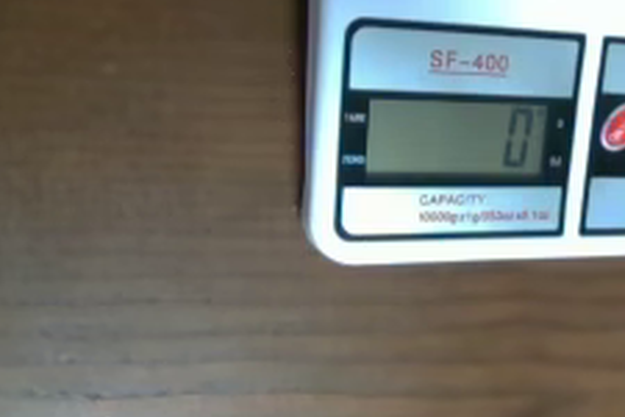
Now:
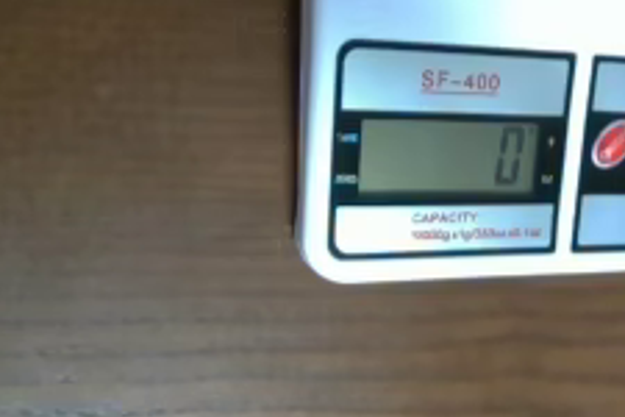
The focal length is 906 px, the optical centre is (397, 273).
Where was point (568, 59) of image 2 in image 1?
[577, 40]
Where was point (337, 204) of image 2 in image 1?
[344, 185]
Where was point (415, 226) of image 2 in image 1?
[422, 208]
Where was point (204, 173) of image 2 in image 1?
[210, 153]
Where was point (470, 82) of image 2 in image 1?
[479, 62]
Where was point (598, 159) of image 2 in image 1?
[607, 142]
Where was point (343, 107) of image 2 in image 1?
[350, 86]
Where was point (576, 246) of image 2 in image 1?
[584, 229]
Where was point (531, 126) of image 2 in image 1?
[540, 107]
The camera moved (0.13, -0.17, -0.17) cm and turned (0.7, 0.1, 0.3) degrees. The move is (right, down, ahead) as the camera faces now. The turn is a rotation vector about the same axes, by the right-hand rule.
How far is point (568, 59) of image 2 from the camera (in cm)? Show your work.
In image 1: (577, 40)
Lens distortion: small
Corrected for the turn = (577, 40) rotated by (-0.7, -0.1, -0.3) degrees = (574, 51)
Shift in y = 51 − 59 = -8 px, too small to triangulate
Depth by eye ≈ 24.3 cm
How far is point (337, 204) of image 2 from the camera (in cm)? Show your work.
In image 1: (344, 185)
Lens distortion: small
Corrected for the turn = (344, 185) rotated by (-0.7, -0.1, -0.3) degrees = (342, 196)
Shift in y = 196 − 204 = -8 px, too small to triangulate
Depth by eye ≈ 22.9 cm
